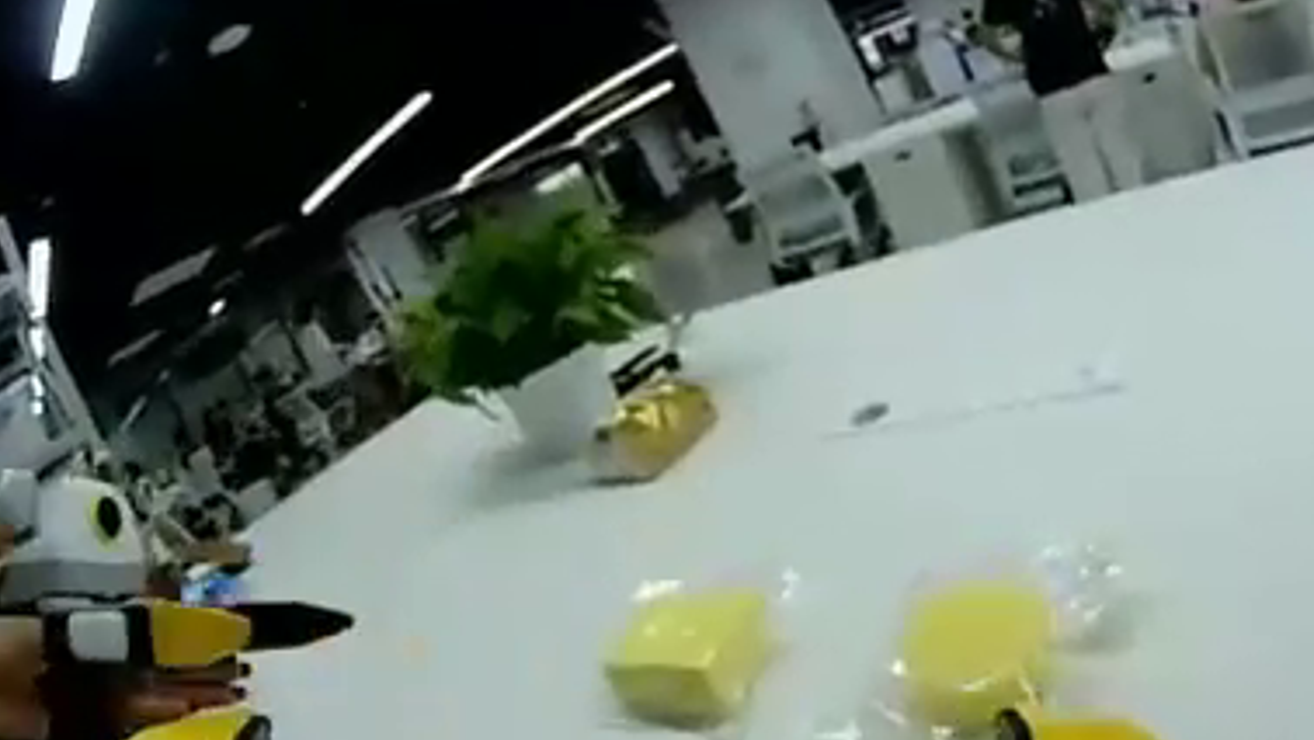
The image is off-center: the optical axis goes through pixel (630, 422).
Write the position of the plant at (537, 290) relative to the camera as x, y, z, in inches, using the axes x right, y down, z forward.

(-4.6, -5.5, 36.0)

